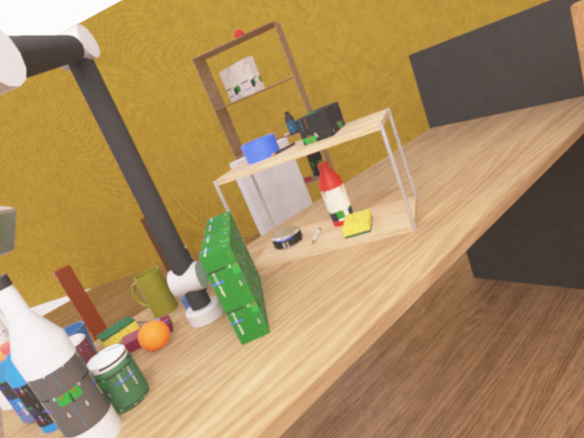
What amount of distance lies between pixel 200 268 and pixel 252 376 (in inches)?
12.35

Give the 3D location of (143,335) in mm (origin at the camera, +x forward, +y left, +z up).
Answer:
(874, 306, -239)

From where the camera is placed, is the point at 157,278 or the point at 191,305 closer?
the point at 191,305

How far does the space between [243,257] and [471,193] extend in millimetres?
580

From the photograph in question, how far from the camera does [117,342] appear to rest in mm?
1018

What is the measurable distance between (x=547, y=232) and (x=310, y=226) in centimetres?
115.2

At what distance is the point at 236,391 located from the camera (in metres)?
0.660

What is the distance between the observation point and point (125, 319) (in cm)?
106.6

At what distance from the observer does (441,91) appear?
1.834 meters

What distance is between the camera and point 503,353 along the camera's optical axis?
1.621 m

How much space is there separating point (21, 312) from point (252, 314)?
35.7 cm

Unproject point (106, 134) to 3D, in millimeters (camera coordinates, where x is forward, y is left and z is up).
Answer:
(829, 361, 163)

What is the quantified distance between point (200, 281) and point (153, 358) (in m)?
0.182

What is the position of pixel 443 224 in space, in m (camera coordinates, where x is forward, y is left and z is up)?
(0.934, -0.334, -0.013)

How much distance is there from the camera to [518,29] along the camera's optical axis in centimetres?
151.6

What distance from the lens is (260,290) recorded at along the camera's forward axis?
3.065 feet

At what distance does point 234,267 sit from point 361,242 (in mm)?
375

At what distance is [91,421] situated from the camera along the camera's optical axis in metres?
0.644

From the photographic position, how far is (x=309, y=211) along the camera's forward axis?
4.750 feet
